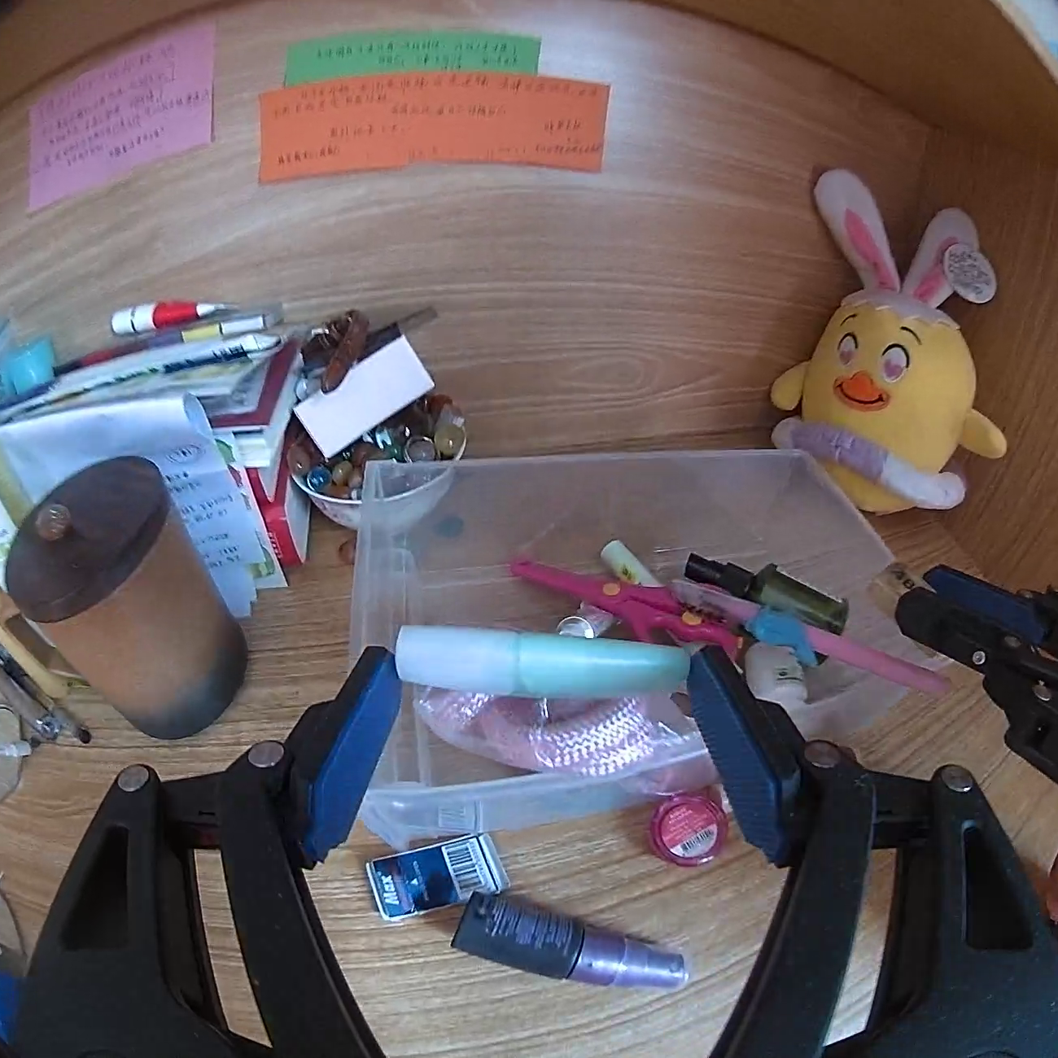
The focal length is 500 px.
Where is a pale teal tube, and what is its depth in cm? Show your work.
Position in the image: (539, 662)
Edge pixels: (537, 698), (543, 633)
Apparent span = √((543 - 537)² + (698 - 633)²) = 65 px
True span ≈ 1.5 cm
Depth = focal length · true span / apparent span = 500 · 1.5 / 65 = 11.5 cm
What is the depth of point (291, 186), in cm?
21.3
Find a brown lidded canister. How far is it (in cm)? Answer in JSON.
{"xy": [124, 595], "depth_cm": 13.1}
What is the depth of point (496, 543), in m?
0.285
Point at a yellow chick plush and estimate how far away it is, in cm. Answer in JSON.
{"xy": [897, 400], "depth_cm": 28.3}
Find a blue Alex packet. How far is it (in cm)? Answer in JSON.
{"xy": [437, 876], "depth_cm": 15.8}
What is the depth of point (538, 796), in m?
0.136
